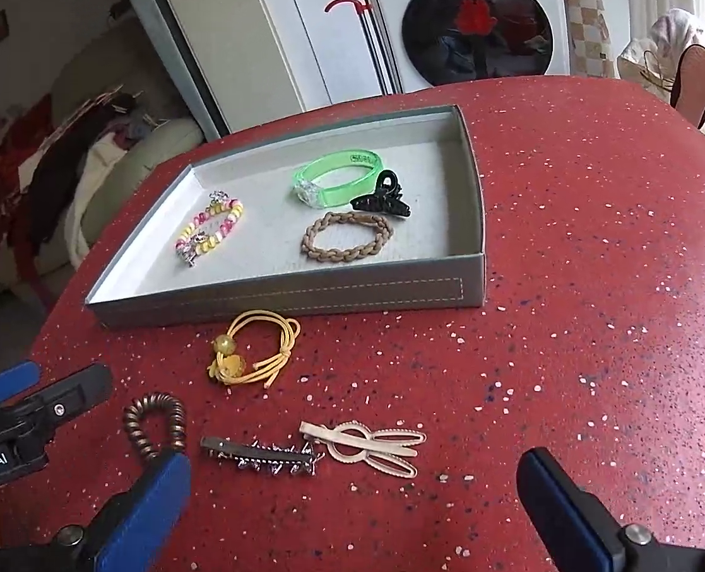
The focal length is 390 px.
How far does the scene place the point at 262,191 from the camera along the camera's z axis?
354 mm

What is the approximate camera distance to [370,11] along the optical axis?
88.9 cm

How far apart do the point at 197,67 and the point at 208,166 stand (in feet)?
2.806

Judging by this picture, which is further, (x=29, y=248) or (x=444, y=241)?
(x=29, y=248)

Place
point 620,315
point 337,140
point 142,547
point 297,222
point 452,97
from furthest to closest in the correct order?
point 452,97 → point 337,140 → point 297,222 → point 620,315 → point 142,547

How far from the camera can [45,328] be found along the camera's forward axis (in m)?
0.341

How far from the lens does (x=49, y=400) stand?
0.124m

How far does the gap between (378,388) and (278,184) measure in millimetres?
242

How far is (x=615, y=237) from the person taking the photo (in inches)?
8.12

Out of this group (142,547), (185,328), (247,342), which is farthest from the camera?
(185,328)

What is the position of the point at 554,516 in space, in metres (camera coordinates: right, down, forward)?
(0.050, 0.054, 0.073)

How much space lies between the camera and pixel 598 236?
211 millimetres

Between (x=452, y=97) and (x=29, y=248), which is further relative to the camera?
(x=29, y=248)

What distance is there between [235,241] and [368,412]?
0.620ft

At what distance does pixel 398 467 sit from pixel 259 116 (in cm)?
116.2

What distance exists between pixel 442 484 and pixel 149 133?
1.281 meters

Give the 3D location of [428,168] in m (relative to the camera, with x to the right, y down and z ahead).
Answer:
(0.062, -0.098, 0.306)

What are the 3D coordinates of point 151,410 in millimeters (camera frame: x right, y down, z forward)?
(-125, 74, 208)

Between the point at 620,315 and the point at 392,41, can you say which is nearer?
the point at 620,315

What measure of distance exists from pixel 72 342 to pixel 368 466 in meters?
0.311

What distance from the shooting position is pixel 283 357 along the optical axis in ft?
0.658

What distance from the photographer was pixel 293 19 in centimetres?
105.3

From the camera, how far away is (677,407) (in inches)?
4.91
